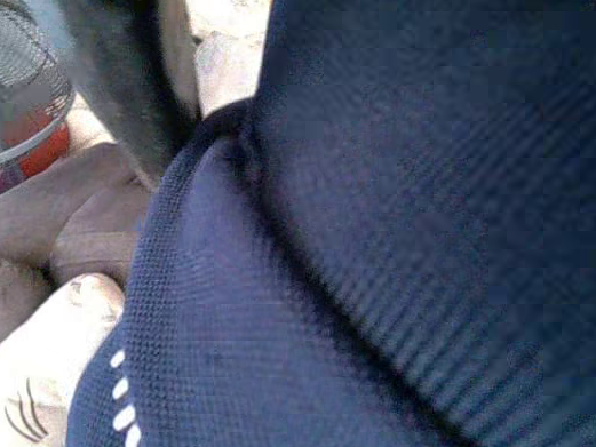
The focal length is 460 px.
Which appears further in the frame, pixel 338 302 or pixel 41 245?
pixel 41 245

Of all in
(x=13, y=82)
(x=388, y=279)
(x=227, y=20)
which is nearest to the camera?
(x=388, y=279)

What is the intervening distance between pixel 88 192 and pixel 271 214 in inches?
27.41

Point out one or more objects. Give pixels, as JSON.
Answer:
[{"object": "pale stuffed toy", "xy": [13, 396]}]

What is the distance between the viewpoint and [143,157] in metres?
0.080

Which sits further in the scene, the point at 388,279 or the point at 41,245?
the point at 41,245

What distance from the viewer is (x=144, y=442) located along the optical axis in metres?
0.065

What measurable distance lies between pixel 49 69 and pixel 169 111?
0.612 meters

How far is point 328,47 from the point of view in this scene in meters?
0.061

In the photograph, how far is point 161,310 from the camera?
0.070m

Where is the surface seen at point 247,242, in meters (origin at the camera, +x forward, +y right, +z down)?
(0.062, -0.007, 0.003)

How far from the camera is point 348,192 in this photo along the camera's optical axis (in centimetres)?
5.7

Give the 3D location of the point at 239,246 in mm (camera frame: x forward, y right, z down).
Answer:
(63, -8, 3)

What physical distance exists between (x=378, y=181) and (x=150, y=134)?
0.039 metres

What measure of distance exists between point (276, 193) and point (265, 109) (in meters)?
0.014

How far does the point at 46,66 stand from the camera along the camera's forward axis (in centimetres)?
57.3

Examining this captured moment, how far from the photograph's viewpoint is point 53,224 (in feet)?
2.130

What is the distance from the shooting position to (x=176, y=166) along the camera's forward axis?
0.245 ft
